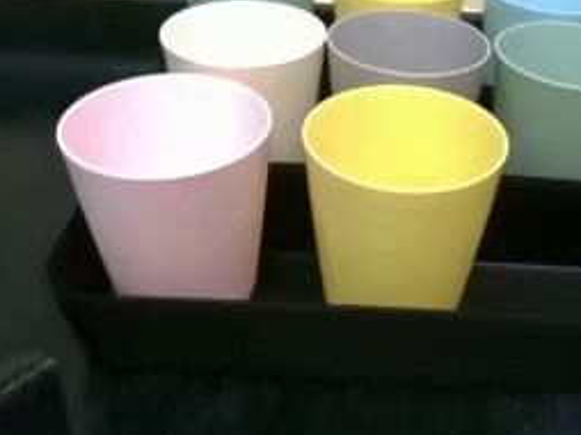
Would you need to subtract from the yellow cup near (403, 140)'s x-coordinate to reach the centre's x?
Answer: yes
Would the left-right distance between the pink cup near (163, 133) and the grey cup near (392, 46) start shrinking if the pink cup near (163, 133) rolled toward the right of the picture?
Answer: yes
Suppose a toss meant for the grey cup near (392, 46) hit the pink cup near (163, 133) instead. Did it go wide to the left or right of the target, as seen by the camera?
Answer: left
